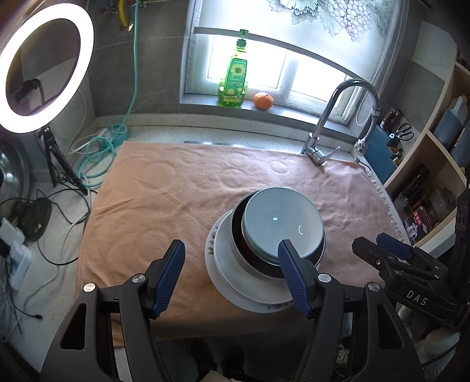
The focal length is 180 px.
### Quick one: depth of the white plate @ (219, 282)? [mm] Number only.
248

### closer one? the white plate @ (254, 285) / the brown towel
white plate

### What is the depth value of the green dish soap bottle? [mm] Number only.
523

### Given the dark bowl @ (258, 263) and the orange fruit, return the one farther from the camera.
orange fruit

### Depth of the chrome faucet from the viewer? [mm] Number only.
533

